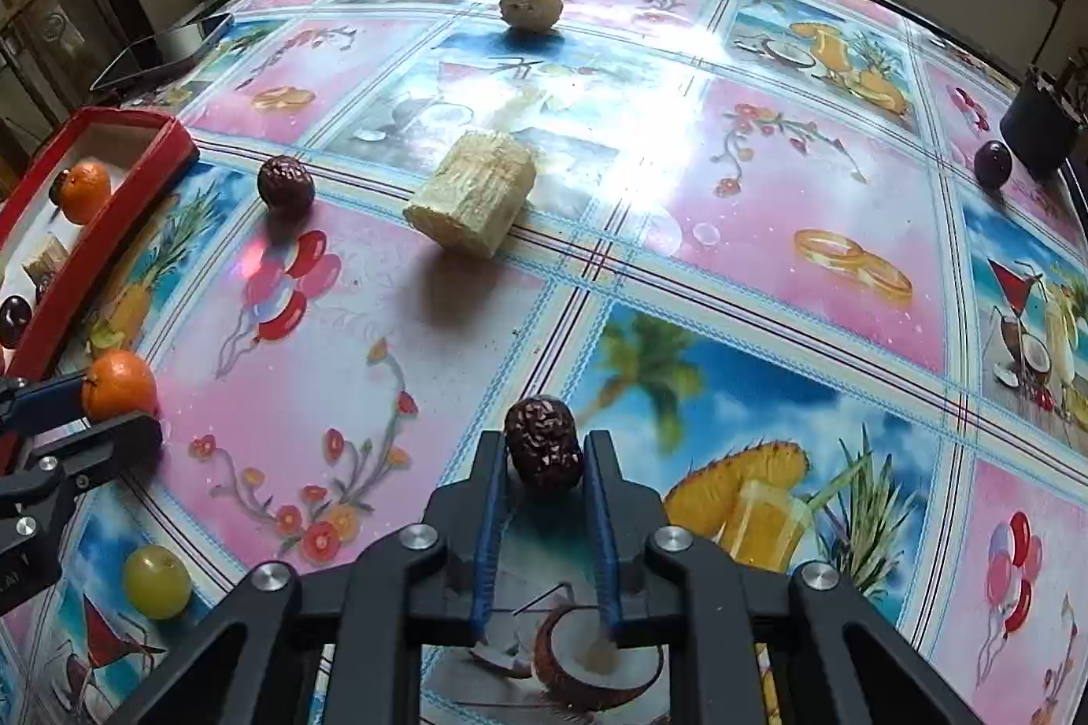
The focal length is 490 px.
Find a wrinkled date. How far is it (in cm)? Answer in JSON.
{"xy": [544, 442], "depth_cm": 11.4}
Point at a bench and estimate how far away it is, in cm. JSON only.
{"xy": [704, 218], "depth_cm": 16.2}
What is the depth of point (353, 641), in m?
0.052
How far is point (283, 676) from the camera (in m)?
0.048
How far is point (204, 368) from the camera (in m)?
0.144
